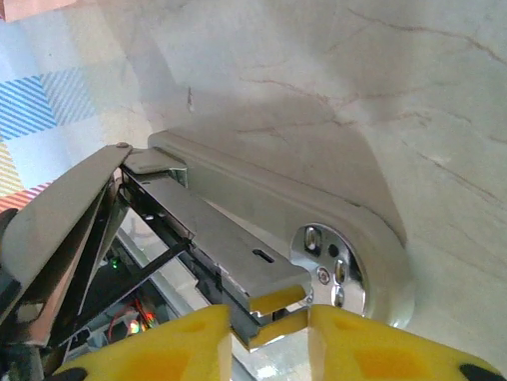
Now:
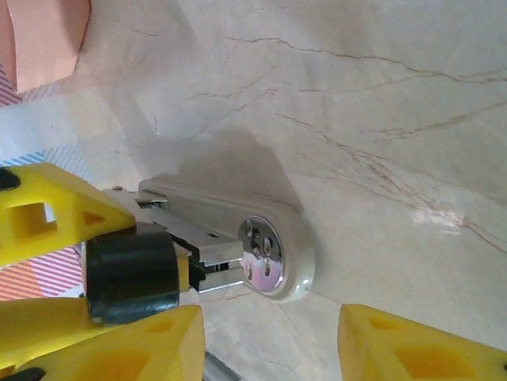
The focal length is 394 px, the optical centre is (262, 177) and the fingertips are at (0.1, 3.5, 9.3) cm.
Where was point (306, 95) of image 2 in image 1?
[504, 149]
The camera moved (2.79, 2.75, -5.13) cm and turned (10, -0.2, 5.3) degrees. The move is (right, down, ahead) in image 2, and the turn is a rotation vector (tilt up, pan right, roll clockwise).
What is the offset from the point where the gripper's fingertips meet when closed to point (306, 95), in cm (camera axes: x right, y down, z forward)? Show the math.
Match in image 1: (504, 149)
Lens distortion: small
Without the rotation = (504, 149) rotated by (-10, 0.2, -5.3) degrees = (505, 195)
Shift in x = 505 - 306 = 199 px
Pixels from centre = 505 - 262 = 243 px
Depth = (focal length × move right - pixels from centre × move ahead) / shift = (394 × 2.79 - 243 × (-5.13)) / 199 = (1099.26 - (-1246.59)) / 199 = 2345.85 / 199 = 11.8 cm
Right of the camera = (x - centre x) × depth / focal length = (306 - 262) × 11.8 / 394 = 1.3 cm
Down from the camera = (y - centre y) × depth / focal length = (95 - 177) × 11.8 / 394 = -2.5 cm
From the fingertips = (right, down, depth) - fingertips = (1.3, -2.5, 11.8) - (0.1, 3.5, 9.3) = (1.2, -6.0, 2.5) cm
Between the fingers? no
